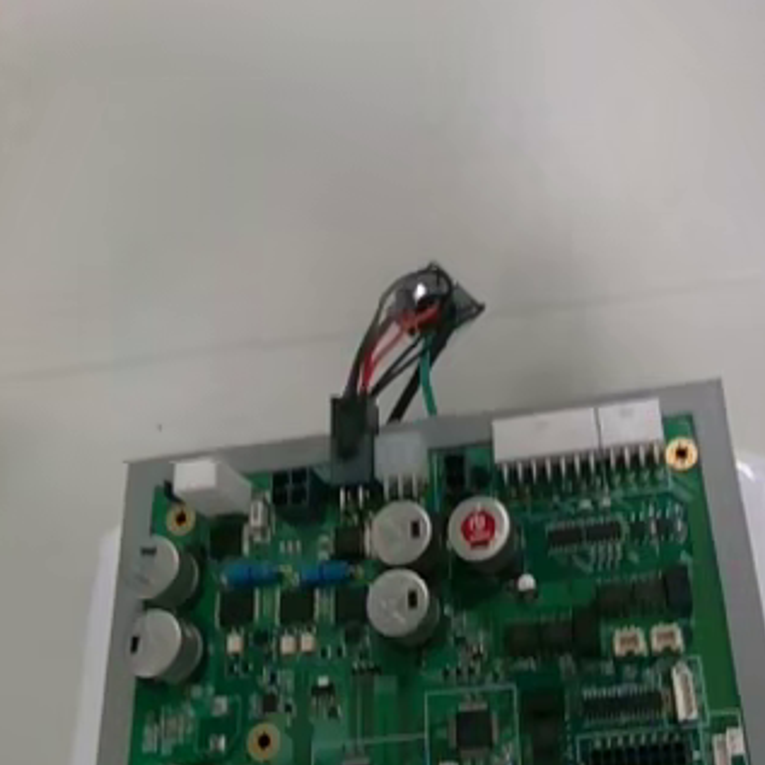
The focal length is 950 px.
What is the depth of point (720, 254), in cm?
47.7
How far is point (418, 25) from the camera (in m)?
0.588
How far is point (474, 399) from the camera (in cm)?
46.5
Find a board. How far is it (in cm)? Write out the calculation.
Location: (570, 737)
Endpoints: (134, 724), (733, 681)
Size in pixels = √((733 − 134)² + (724 − 681)²) = 601 px
Physical size ≈ 16.9 cm
Distance = focal length × physical size / size in pixels = 950 × 16.9 / 601 = 26.7 cm
